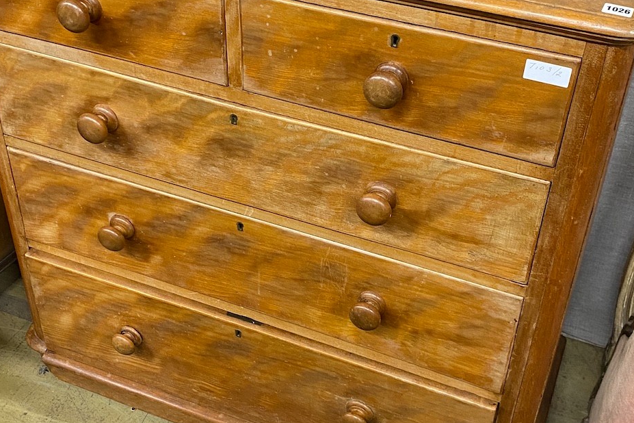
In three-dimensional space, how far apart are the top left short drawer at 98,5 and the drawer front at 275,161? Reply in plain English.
The actual distance between the top left short drawer at 98,5 and the drawer front at 275,161 is close to 0.33 m.

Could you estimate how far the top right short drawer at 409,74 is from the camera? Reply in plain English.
Measured from the camera, the top right short drawer at 409,74 is 1.69 m away.

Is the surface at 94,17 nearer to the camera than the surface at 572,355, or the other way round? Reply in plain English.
The nearer to the camera, of the surface at 572,355 and the surface at 94,17, is the surface at 94,17.

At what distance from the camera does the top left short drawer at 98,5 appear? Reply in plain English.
The camera sees the top left short drawer at 98,5 at a depth of 1.81 m.

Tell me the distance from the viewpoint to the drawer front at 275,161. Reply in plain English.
In this image, the depth of the drawer front at 275,161 is roughly 1.86 m.

